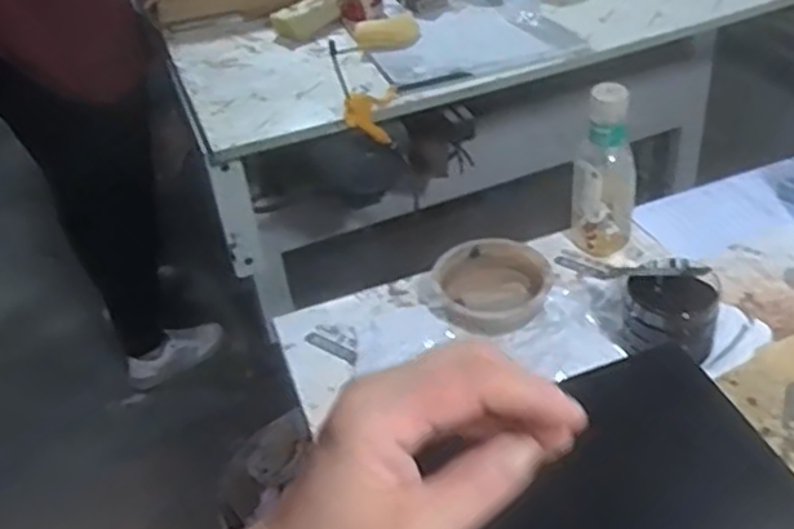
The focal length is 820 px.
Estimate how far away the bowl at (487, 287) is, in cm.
91.2
